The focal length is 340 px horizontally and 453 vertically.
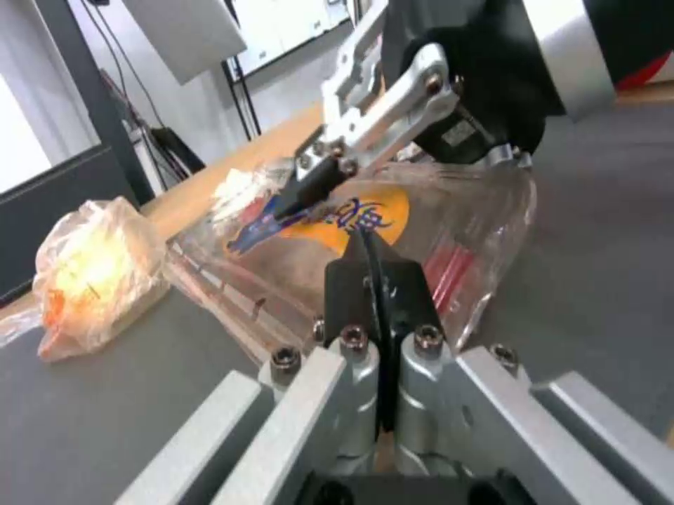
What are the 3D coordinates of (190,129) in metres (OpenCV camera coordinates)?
(-1.081, -0.693, 2.511)

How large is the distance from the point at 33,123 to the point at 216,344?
1.874ft

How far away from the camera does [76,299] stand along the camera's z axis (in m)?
0.219

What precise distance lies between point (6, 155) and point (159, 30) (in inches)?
49.18

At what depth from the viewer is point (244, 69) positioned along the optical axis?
8.295ft

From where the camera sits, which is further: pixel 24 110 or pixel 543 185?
pixel 24 110

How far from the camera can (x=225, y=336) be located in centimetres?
19.7

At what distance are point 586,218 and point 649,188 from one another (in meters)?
0.028

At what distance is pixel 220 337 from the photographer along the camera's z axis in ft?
0.643

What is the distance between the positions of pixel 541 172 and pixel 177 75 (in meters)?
1.896

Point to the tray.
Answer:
(298,263)

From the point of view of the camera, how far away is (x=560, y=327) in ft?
0.377

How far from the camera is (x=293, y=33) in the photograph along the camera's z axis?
2677 millimetres

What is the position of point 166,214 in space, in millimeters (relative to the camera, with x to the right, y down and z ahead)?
(-233, -41, 464)

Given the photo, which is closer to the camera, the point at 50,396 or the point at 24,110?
the point at 50,396

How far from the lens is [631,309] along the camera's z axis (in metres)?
0.109

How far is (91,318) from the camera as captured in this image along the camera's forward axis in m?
0.220
